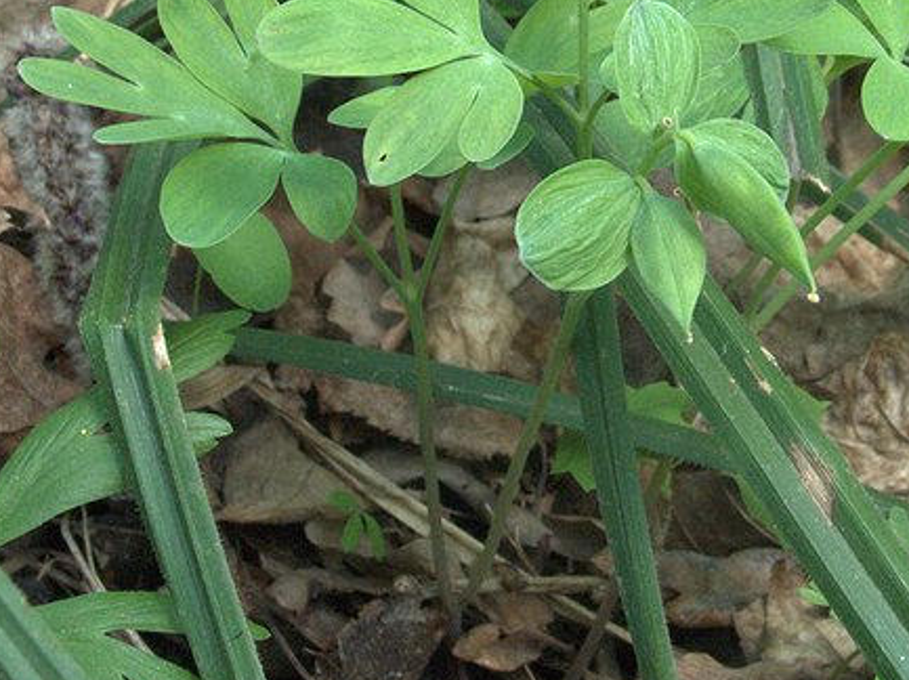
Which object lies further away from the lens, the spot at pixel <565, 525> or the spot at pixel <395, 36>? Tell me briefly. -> The spot at pixel <565, 525> is more distant.
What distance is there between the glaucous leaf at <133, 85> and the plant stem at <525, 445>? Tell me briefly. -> About 7.5cm, straight-line.
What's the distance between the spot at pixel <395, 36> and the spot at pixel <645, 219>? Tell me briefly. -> Estimated: 3.8cm.
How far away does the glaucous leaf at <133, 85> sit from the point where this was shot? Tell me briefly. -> Approximately 28.8cm.
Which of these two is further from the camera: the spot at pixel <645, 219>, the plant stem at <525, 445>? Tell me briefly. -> I'd go with the plant stem at <525, 445>.
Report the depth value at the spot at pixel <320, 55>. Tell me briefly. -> Depth: 26.1cm.
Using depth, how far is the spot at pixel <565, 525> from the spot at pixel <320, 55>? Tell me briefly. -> 12.4cm
